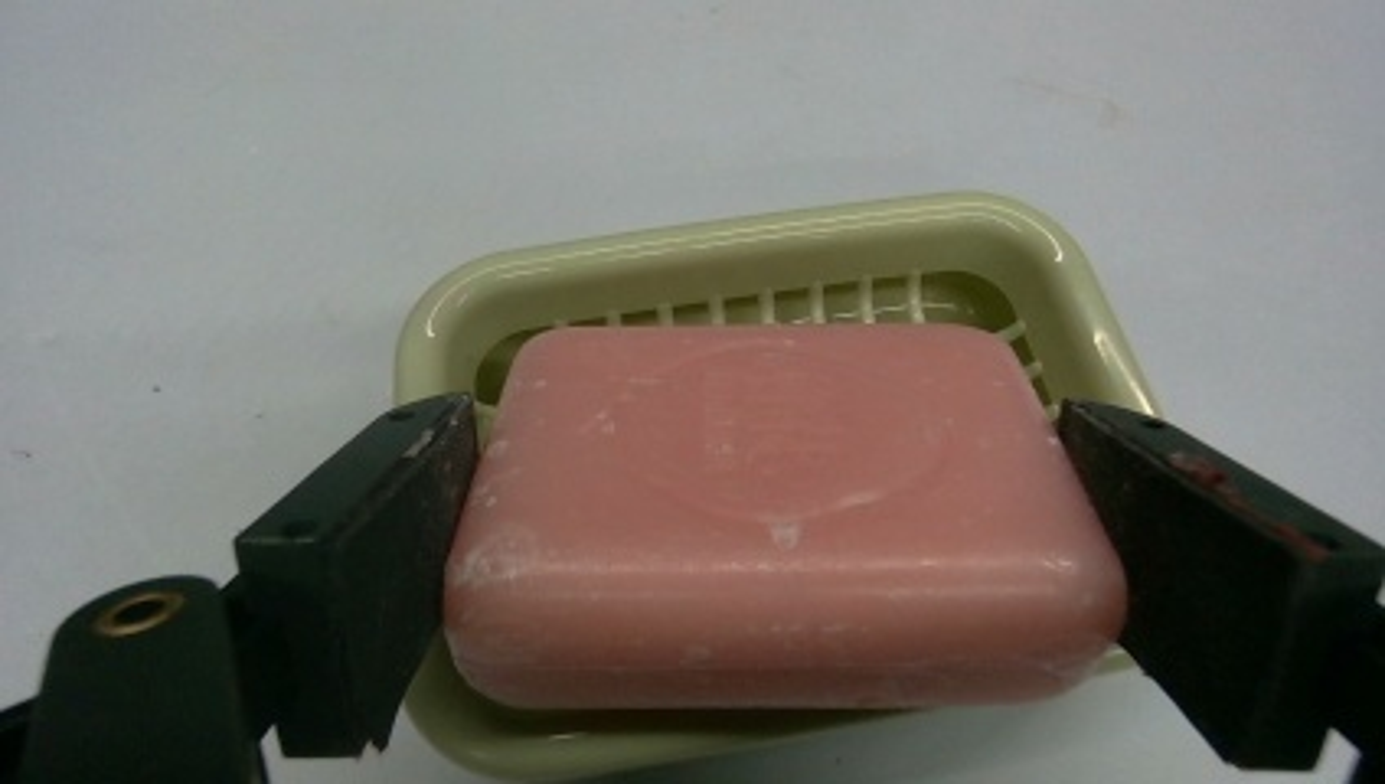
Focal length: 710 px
Question: the pink soap bar near (782, 527), width
[cm]
Answer: 4.5

